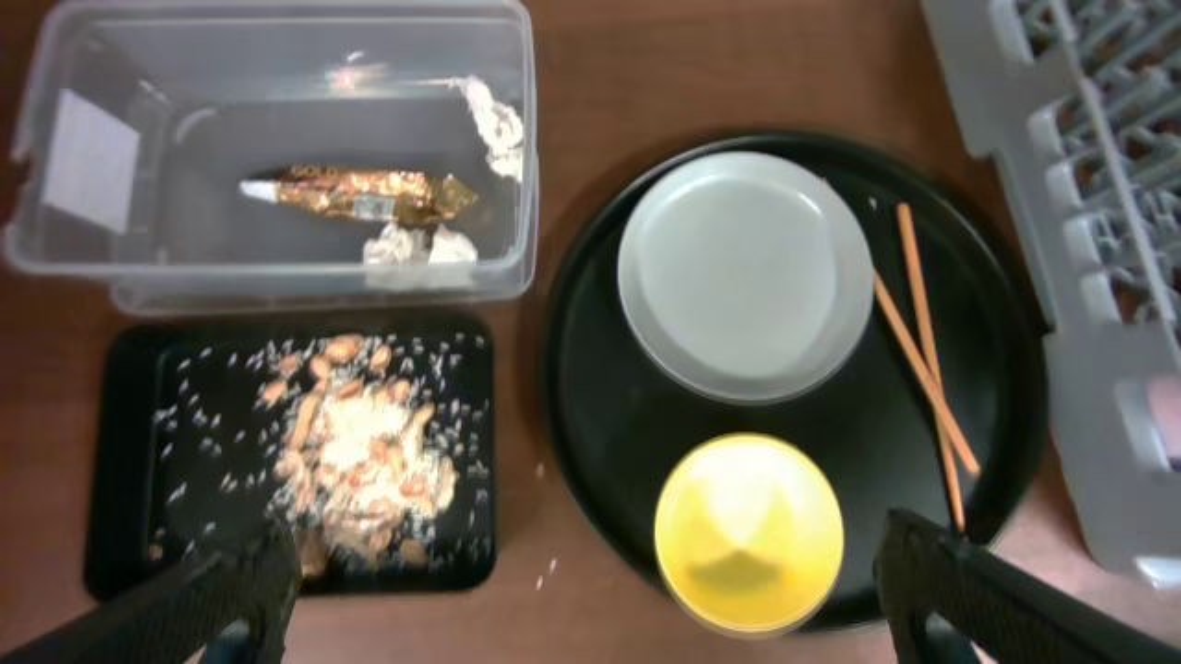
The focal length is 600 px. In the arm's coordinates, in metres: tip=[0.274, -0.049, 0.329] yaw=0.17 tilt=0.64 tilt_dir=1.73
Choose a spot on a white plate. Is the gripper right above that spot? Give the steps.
White plate: at (744, 249)
Where the gripper would land: (587, 469)
Offset right in the picture ≈ 0.118 m
Offset up in the picture ≈ 0.163 m
Picture right, in the arm's axes = (cos(yaw), sin(yaw)) = (cos(0.17), sin(0.17)) = (0.986, 0.169)
Picture up, in the arm's axes = (-sin(yaw), cos(yaw)) = (-0.169, 0.986)
Move = offset right * picture right + offset up * picture up = 0.118 * (0.986, 0.169) + 0.163 * (-0.169, 0.986) = (0.089, 0.181) m
Goal = tip + move = (0.274, -0.049) + (0.089, 0.181) = (0.363, 0.132) m
Length of the move = sqrt(0.089^2 + 0.181^2) = 0.202 m
Lined up (within 0.02 m)? 0.202 >= 0.02, so no
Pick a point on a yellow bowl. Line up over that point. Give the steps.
Yellow bowl: at (748, 513)
Where the gripper would land: (587, 469)
Offset right in the picture ≈ 0.111 m
Offset up in the picture ≈ -0.029 m
Picture right, in the arm's axes = (cos(yaw), sin(yaw)) = (cos(0.17), sin(0.17)) = (0.986, 0.169)
Picture up, in the arm's axes = (-sin(yaw), cos(yaw)) = (-0.169, 0.986)
Move = offset right * picture right + offset up * picture up = 0.111 * (0.986, 0.169) + (-0.029) * (-0.169, 0.986) = (0.114, -0.010) m
Goal = tip + move = (0.274, -0.049) + (0.114, -0.010) = (0.388, -0.059) m
Length of the move = sqrt(0.114^2 + (-0.010)^2) = 0.114 m
Already lined up (within 0.02 m)? 0.114 >= 0.02, so no
